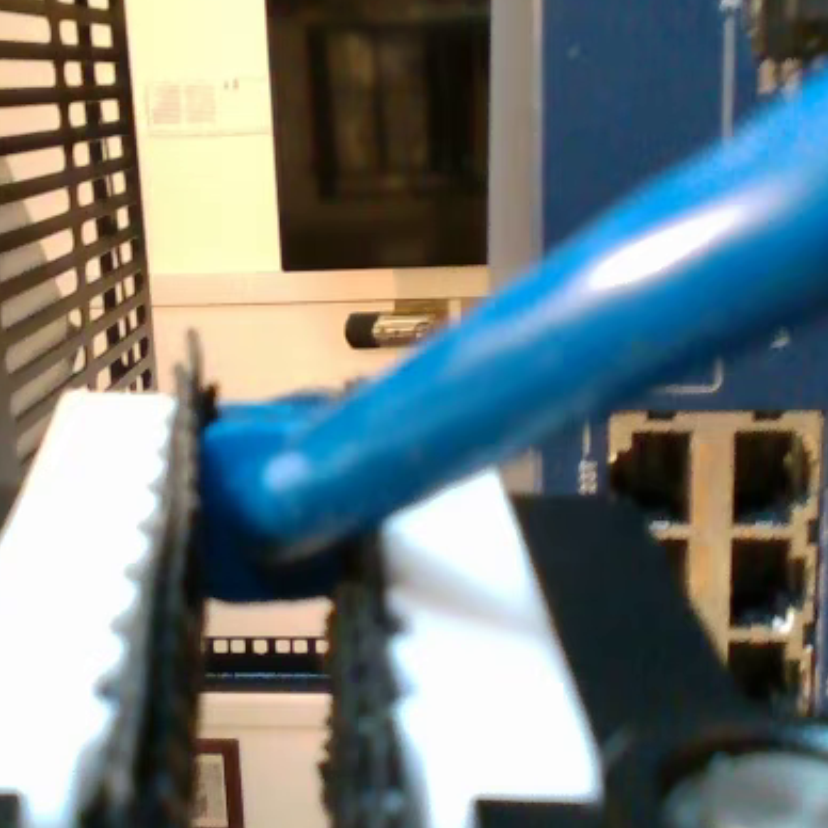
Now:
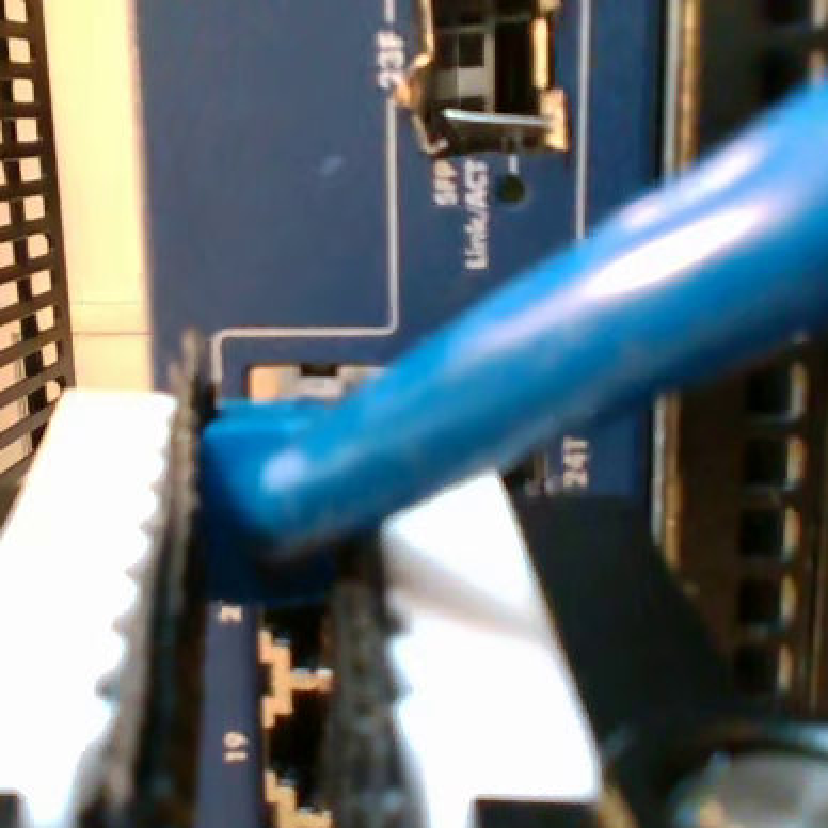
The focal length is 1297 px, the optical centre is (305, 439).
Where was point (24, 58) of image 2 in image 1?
[106, 43]
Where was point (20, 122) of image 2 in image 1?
[104, 103]
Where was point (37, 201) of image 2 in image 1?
[119, 177]
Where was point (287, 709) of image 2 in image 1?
hidden
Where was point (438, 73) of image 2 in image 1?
hidden
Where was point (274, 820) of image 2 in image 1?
hidden
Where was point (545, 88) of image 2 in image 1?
out of view
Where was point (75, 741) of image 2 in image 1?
on the gripper
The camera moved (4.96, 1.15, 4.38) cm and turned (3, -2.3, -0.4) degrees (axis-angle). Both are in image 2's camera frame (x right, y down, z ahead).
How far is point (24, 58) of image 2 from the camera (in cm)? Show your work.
In image 1: (106, 43)
Lens distortion: small
Without the rotation = (106, 43) rotated by (-3, 2.3, 0.4) degrees = (164, 117)
Parallax in x = 164 - 24 = 140 px
Pixels from centre = 164 - 305 = -141 px
Depth = (focal length * move right - pixels from centre * move ahead) / parallax = (1297 * 4.96 - (-141) * 4.38) / 140 = (6433.12 - (-617.58)) / 140 = 7050.7 / 140 = 50.4 cm
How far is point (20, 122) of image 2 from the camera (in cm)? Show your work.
In image 1: (104, 103)
Lens distortion: small
Without the rotation = (104, 103) rotated by (-3, 2.3, 0.4) degrees = (161, 175)
Parallax in x = 161 - 20 = 141 px
Pixels from centre = 161 - 305 = -144 px
Depth = (focal length * move right - pixels from centre * move ahead) / parallax = (1297 * 4.96 - (-144) * 4.38) / 141 = (6433.12 - (-630.72)) / 141 = 7063.84 / 141 = 50.1 cm
